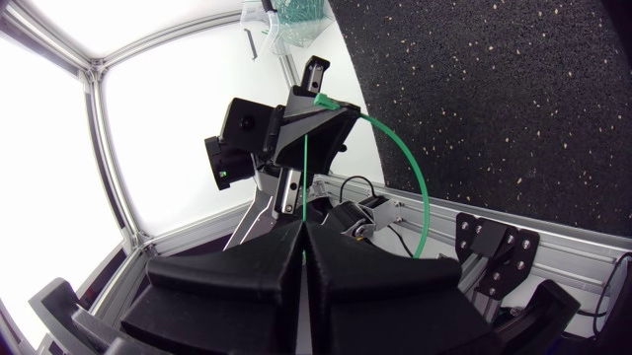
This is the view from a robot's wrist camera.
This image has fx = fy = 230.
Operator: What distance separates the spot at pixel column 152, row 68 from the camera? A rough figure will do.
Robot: 621 millimeters.
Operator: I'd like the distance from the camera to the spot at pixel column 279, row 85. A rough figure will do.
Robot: 802 millimeters.
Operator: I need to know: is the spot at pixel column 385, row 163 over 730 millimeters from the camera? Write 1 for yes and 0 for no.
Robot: 0
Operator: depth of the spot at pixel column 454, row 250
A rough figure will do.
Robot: 371 millimeters.
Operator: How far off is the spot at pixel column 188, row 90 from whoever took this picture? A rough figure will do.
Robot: 683 millimeters.
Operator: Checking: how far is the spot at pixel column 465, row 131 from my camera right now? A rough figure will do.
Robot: 275 millimeters.
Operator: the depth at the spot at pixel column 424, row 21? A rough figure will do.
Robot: 256 millimeters.
